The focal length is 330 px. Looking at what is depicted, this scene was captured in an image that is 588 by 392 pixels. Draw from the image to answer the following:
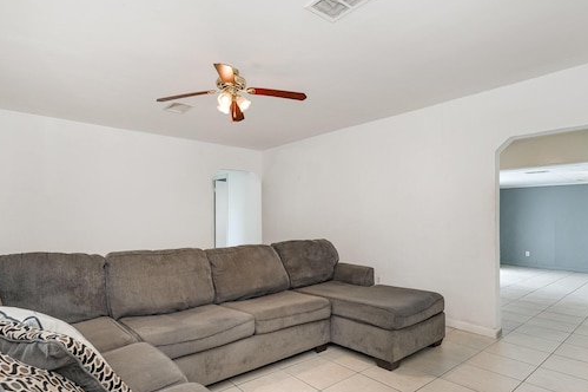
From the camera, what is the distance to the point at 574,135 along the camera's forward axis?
505 cm

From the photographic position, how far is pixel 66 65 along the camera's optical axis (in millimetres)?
2721

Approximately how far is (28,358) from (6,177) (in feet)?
13.1

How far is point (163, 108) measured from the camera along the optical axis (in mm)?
3840

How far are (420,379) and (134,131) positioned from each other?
4667 millimetres

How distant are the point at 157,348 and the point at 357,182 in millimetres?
3462

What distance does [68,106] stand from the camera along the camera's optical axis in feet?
12.1

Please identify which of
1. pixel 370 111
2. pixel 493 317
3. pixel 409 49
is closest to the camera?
pixel 409 49

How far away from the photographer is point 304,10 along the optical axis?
2.09m

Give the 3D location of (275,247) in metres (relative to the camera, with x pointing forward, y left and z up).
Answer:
(3.59, 0.22, -0.58)

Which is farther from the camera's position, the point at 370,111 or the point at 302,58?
the point at 370,111

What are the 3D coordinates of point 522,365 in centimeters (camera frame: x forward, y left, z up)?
(277, -191, -143)

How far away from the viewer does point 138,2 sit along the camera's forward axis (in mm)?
1961

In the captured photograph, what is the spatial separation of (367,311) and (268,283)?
0.96 meters

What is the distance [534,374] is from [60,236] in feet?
17.1

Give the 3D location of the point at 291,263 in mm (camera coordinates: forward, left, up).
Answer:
(3525, 36, -749)

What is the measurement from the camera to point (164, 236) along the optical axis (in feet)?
16.3

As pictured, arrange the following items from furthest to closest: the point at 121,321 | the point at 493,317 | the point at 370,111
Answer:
the point at 370,111
the point at 493,317
the point at 121,321

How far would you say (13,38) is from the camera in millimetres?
2299

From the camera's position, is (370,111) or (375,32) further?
(370,111)

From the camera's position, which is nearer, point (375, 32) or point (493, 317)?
point (375, 32)

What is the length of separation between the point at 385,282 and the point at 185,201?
331 centimetres

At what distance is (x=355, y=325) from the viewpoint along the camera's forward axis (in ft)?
9.36
